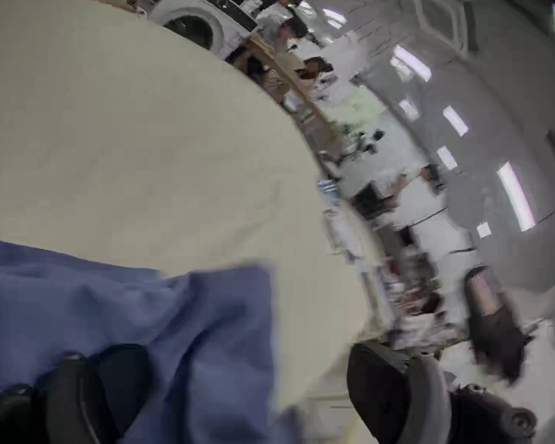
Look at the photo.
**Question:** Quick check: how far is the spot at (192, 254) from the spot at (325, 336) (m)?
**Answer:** 0.284 m

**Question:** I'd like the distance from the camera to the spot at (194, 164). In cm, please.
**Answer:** 25.8 cm

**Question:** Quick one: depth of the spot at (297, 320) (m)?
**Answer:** 0.290 m

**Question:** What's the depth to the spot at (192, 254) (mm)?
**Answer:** 191 mm

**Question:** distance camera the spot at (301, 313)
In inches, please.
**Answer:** 12.1 in

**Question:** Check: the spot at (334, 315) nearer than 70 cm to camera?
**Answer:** yes

